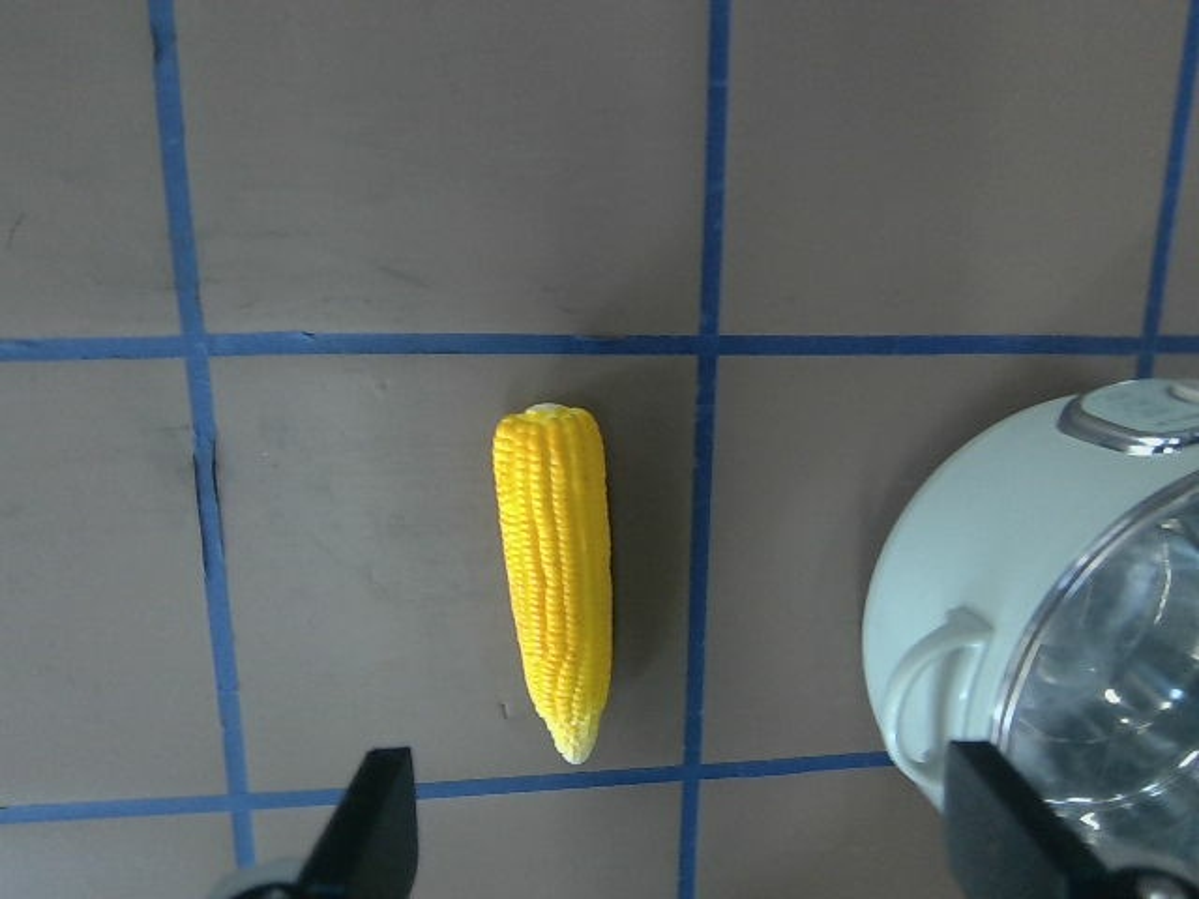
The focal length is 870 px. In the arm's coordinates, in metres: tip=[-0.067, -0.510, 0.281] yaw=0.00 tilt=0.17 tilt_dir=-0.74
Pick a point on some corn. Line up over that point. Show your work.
Corn: pixel (547, 448)
Spot straight below the gripper: (563, 463)
Gap right in the picture ~ -0.007 m
Gap up in the picture ~ 0.007 m
Picture right, in the arm's axes = (cos(yaw), sin(yaw)) = (cos(0.00), sin(0.00)) = (1.000, 0.000)
Picture up, in the arm's axes = (-sin(yaw), cos(yaw)) = (0.000, 1.000)
Move = gap right * picture right + gap up * picture up = -0.007 * (1.000, 0.000) + 0.007 * (0.000, 1.000) = (-0.007, 0.007) m
New position = tip + move = (-0.067, -0.510) + (-0.007, 0.007) = (-0.074, -0.503) m
Distance to move = sqrt((-0.007)**2 + 0.007**2) = 0.010 m
Already lined up (within 0.02 m)? 0.010 < 0.02, so yes
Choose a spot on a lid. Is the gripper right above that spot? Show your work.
Lid: pixel (1126, 781)
Spot straight below the gripper: (563, 463)
Gap right in the picture ~ 0.278 m
Gap up in the picture ~ -0.168 m
Picture right, in the arm's axes = (cos(yaw), sin(yaw)) = (cos(0.00), sin(0.00)) = (1.000, 0.000)
Picture up, in the arm's axes = (-sin(yaw), cos(yaw)) = (0.000, 1.000)
Move = gap right * picture right + gap up * picture up = 0.278 * (1.000, 0.000) + (-0.168) * (0.000, 1.000) = (0.278, -0.168) m
New position = tip + move = (-0.067, -0.510) + (0.278, -0.168) = (0.211, -0.678) m
Distance to move = sqrt(0.278**2 + (-0.168)**2) = 0.325 m
Lined up (within 0.02 m)? 0.325 >= 0.02, so no
